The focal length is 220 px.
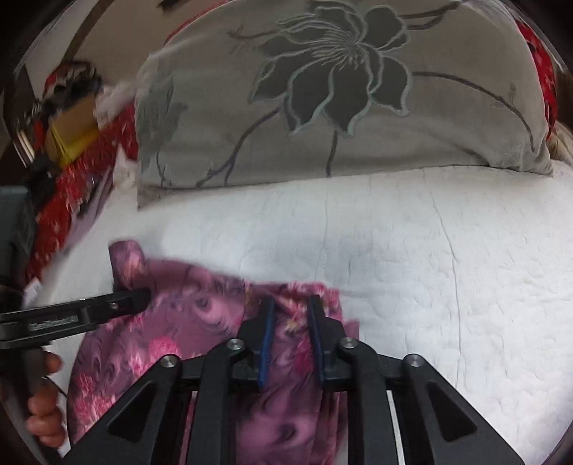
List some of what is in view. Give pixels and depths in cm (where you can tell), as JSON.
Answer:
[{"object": "grey pillow", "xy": [322, 107], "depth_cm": 16.2}, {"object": "yellow box", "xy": [71, 136]}]

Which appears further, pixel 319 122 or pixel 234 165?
pixel 234 165

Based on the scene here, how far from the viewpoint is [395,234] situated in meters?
0.143

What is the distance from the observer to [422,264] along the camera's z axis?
4.84 inches

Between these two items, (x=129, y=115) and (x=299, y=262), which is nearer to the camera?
(x=299, y=262)

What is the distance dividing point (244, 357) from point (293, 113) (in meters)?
0.187

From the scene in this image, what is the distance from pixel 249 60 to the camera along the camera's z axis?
0.515ft

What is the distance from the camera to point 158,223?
24.2cm

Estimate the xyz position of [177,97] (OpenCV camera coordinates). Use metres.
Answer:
(-0.135, -0.175, 0.194)

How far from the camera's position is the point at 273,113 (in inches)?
6.99

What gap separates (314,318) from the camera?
97 millimetres

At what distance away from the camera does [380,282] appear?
0.125 m

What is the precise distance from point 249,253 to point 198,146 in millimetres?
140

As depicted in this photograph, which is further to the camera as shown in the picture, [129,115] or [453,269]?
[129,115]

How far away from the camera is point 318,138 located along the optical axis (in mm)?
176

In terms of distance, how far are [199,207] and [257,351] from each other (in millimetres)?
195

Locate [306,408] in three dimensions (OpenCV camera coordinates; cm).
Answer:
(0.7, 6.9, 7.4)

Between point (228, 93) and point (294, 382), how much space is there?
0.240m
